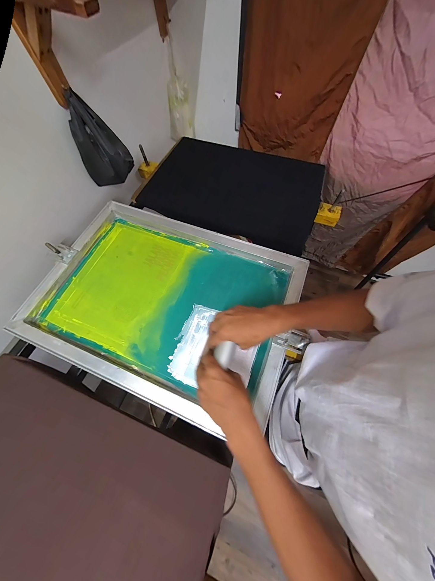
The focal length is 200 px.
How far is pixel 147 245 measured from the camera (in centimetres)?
62.6

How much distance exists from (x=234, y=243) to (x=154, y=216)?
10.66 inches

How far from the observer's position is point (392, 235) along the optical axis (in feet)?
3.282

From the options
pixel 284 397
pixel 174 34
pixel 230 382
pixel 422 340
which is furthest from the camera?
pixel 174 34

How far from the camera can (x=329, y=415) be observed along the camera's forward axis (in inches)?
11.58

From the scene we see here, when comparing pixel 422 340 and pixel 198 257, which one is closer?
pixel 422 340

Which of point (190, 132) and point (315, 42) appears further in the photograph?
point (190, 132)

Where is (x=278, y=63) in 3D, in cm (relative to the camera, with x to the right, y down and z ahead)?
(21.7, -79.9, 71.0)

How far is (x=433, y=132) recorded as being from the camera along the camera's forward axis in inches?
26.52

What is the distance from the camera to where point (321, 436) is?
0.965 ft

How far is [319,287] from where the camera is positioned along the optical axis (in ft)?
4.766

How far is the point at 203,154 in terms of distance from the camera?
0.812m

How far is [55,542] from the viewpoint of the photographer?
0.382m

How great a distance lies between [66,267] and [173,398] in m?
0.475

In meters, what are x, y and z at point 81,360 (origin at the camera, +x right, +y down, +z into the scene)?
(-0.314, 0.162, 0.464)

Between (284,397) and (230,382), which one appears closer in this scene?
(230,382)

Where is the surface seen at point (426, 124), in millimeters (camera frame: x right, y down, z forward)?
(711, -559, 668)

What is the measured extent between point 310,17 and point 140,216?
74.6 cm

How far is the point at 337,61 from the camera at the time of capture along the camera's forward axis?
0.689 meters

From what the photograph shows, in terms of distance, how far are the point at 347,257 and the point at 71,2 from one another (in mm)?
1503

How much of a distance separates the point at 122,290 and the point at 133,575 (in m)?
0.544

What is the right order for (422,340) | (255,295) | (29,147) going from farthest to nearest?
(29,147) > (255,295) > (422,340)

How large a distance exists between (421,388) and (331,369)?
159mm
